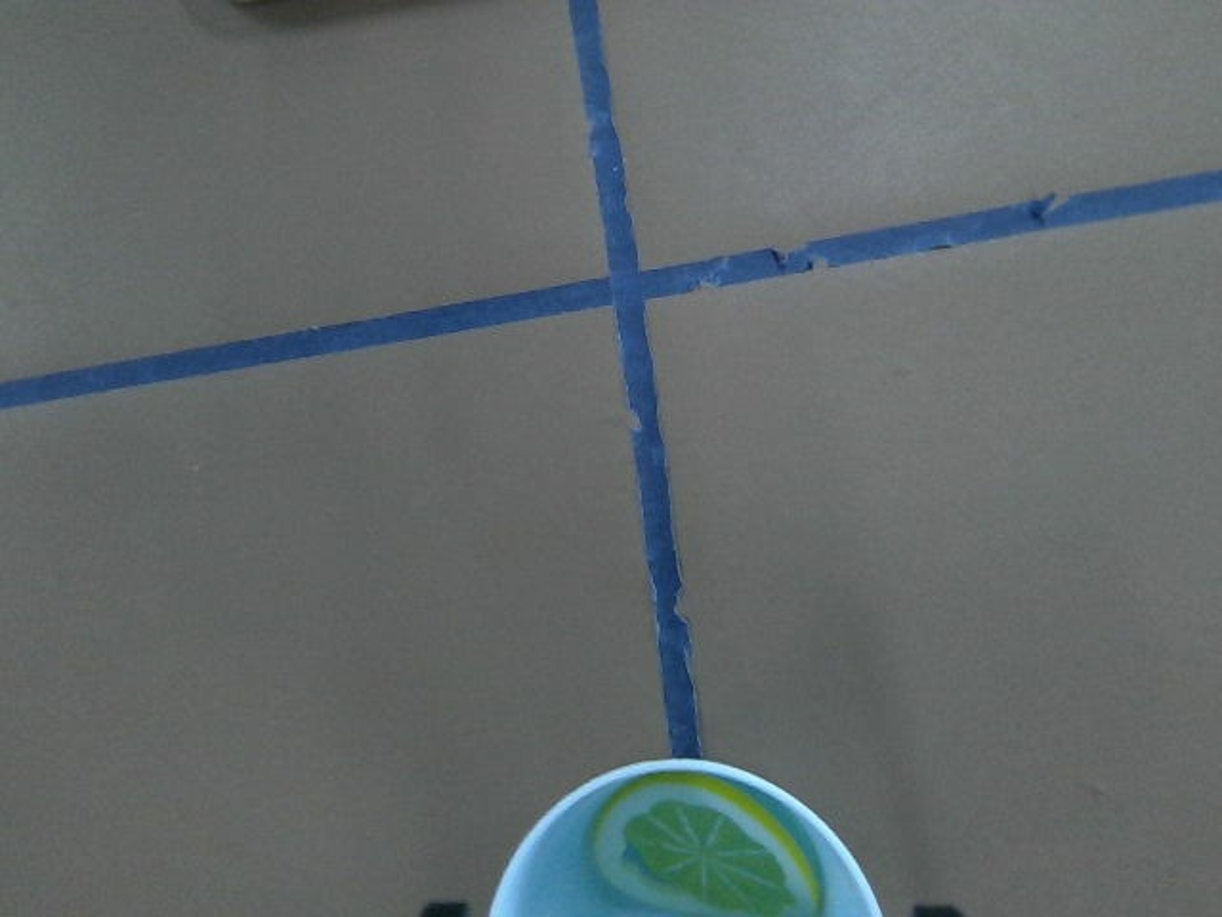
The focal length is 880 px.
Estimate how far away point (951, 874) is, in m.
0.240
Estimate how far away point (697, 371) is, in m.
0.276
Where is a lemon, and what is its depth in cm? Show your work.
Location: (684, 841)
Opposite edges: (594, 844), (797, 844)
Size in pixels = 797 - 594 = 203 px
Physical size ≈ 4.8 cm
Distance from the camera = focal length × physical size / size in pixels = 880 × 4.8 / 203 = 20.8 cm
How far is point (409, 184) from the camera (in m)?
0.303
